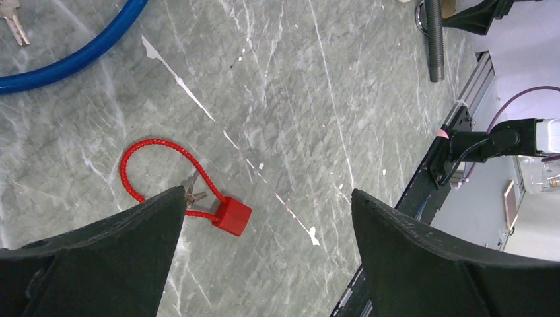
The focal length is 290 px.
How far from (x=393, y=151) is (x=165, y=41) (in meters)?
0.393

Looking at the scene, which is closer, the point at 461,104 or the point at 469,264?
the point at 469,264

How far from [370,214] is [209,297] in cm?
25.9

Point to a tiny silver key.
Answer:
(13, 23)

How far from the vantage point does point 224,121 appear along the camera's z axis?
30.5 centimetres

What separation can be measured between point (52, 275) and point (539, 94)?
0.964 metres

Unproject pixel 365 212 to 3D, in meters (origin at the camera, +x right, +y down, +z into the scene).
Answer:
(0.037, 0.023, 0.122)

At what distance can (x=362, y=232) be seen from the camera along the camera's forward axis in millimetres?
126

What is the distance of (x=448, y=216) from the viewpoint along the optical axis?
631 millimetres

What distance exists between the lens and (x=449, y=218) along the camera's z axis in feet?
2.084

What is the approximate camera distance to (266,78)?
33.2 centimetres

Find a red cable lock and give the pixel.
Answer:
[231, 216]

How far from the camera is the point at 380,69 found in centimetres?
45.5

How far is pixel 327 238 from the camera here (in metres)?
0.412

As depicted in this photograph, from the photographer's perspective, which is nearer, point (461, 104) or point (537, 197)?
point (461, 104)

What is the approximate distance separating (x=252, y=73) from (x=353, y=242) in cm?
29.8

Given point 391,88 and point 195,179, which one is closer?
point 195,179

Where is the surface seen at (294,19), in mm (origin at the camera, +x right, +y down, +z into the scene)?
(18, -173, 349)

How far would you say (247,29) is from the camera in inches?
12.34
